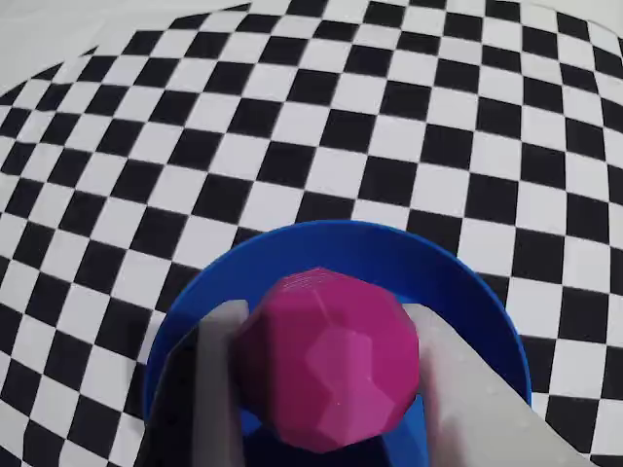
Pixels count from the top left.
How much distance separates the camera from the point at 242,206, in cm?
20.0 centimetres
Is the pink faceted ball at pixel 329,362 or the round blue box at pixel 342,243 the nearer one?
the pink faceted ball
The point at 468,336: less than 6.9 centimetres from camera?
no
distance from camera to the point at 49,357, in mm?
171 millimetres
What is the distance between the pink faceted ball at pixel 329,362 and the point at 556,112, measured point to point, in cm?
18.2 centimetres
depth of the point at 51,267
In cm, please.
18.9 centimetres
